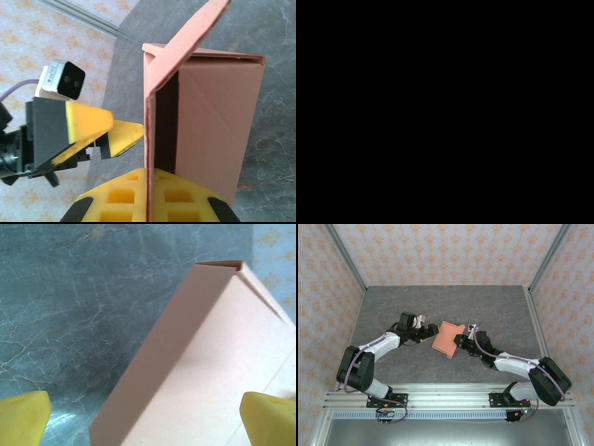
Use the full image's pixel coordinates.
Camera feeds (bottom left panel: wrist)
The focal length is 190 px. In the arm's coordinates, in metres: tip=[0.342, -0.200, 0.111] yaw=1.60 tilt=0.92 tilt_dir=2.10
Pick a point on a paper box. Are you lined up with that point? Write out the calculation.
Paper box: at (208, 358)
Where the gripper would land if lowered straight down: (54, 367)
Gap right in the image ≈ 0.042 m
Gap up in the image ≈ 0.016 m
Image right, in the arm's axes = (cos(yaw), sin(yaw)) = (cos(1.60), sin(1.60)) = (-0.029, 1.000)
Image up, in the arm's axes = (-sin(yaw), cos(yaw)) = (-1.000, -0.029)
Move = gap right · image right + gap up · image up = 0.042 · (-0.029, 1.000) + 0.016 · (-1.000, -0.029) = (-0.017, 0.042) m
New position = tip + move = (0.342, -0.200) + (-0.017, 0.042) = (0.325, -0.158) m
Distance to move = √((-0.017)² + 0.042²) = 0.045 m
Lined up (within 0.02 m)? 0.045 ≥ 0.02, so no
